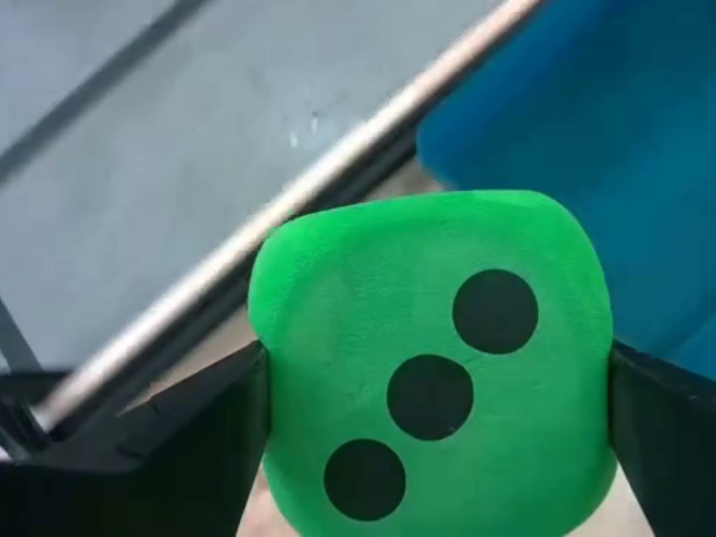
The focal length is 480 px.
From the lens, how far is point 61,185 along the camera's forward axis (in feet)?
4.68

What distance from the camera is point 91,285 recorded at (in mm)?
1344

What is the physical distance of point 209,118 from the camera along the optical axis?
135.4 cm

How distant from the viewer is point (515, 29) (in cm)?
29.0

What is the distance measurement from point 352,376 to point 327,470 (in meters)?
0.02

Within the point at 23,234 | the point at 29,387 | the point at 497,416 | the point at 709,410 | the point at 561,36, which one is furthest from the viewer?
the point at 23,234

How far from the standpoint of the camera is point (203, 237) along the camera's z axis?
4.239 ft

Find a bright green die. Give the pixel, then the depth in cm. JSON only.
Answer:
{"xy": [431, 379], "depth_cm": 9.7}

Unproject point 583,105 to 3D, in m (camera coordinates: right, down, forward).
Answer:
(0.137, -0.099, 0.283)

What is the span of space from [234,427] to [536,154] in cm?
25.8

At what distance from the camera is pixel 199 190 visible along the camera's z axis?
132.0cm

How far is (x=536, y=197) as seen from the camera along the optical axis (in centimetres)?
9.7

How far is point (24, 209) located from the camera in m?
1.44

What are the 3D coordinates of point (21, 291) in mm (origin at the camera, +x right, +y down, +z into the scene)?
(-924, 64, 1391)

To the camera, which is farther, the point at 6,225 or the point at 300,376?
the point at 6,225

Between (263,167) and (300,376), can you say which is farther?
(263,167)

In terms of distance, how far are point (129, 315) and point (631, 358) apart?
1376 mm

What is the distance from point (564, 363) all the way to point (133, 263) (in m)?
1.39
